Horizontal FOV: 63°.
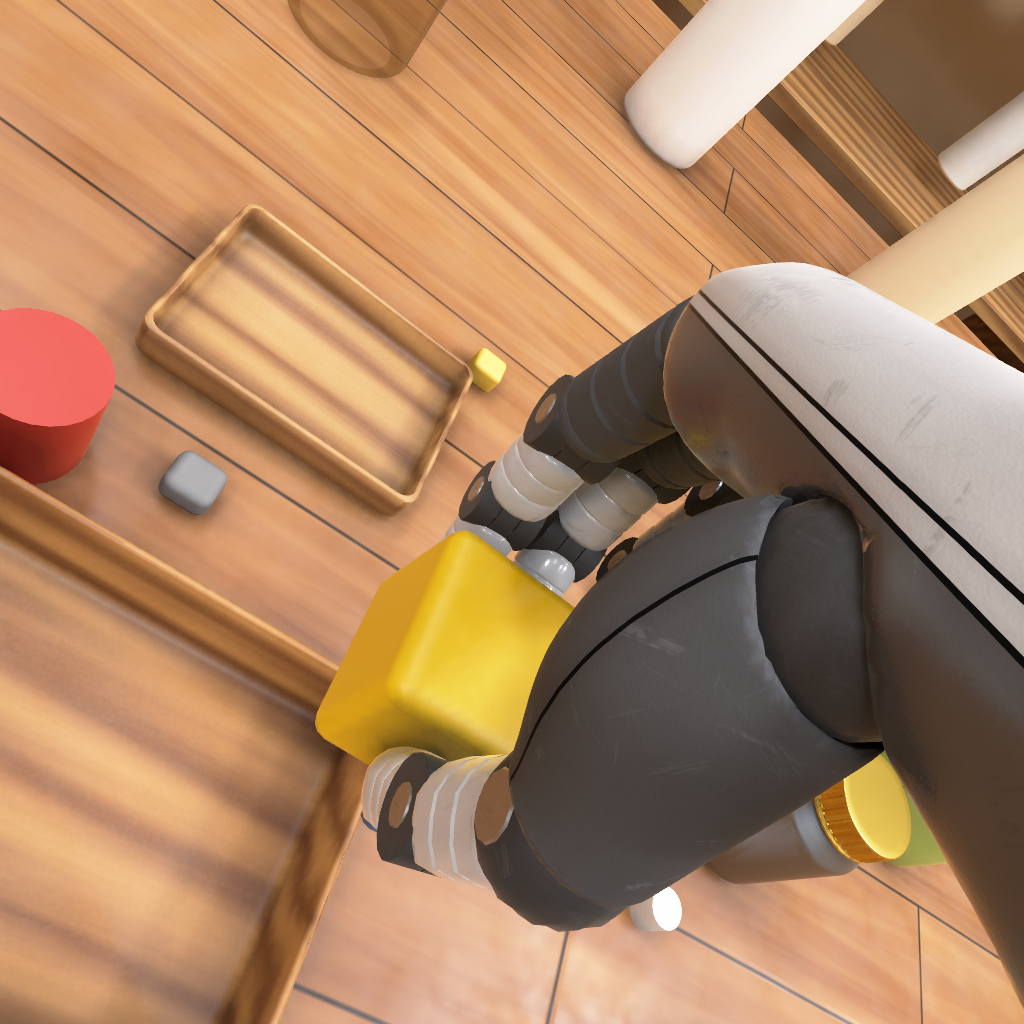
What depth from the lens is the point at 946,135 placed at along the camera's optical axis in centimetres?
211.3

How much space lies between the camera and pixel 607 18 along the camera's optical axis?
3.277 feet

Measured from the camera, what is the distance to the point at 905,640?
3.35 inches

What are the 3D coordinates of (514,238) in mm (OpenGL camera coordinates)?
(2, 235, -711)

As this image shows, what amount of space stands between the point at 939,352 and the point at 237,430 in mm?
429

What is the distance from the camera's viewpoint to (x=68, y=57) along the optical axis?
51.5 centimetres

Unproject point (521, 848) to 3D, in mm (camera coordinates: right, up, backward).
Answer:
(2, -54, -132)

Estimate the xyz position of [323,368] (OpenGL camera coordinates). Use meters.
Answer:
(-0.120, 0.092, -0.529)

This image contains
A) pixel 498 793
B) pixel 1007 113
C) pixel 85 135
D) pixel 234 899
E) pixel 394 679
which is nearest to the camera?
pixel 498 793

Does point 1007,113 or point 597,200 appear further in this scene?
point 1007,113

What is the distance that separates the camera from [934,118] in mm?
2091

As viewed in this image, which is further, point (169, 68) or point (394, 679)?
point (169, 68)

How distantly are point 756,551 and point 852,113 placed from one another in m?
1.834

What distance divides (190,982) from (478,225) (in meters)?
0.563

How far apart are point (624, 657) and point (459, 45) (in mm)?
817

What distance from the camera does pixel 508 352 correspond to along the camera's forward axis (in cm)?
64.6

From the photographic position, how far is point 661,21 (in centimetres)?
109.3

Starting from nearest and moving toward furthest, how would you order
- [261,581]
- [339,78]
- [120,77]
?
[261,581]
[120,77]
[339,78]

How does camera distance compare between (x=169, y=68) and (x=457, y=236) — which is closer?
(x=169, y=68)

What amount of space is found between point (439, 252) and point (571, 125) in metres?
0.301

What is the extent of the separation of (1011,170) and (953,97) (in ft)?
4.917

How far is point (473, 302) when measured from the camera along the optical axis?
0.646 metres

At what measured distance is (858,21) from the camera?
150.6cm
